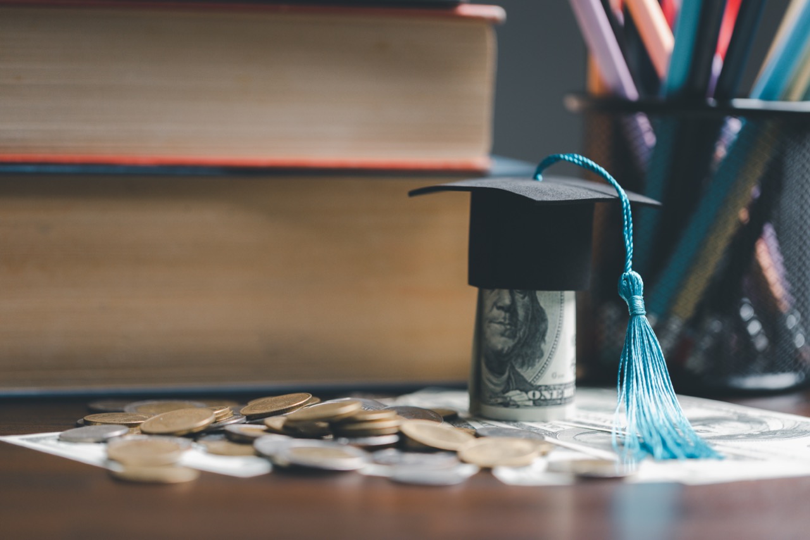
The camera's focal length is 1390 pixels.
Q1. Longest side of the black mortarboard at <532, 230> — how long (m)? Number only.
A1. 0.082

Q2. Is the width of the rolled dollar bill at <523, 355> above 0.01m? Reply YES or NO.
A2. YES

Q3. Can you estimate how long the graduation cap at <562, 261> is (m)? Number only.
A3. 0.112

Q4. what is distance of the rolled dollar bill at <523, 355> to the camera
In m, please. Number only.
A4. 0.468

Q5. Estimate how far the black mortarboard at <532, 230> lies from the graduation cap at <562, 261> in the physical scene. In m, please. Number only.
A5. 0.015

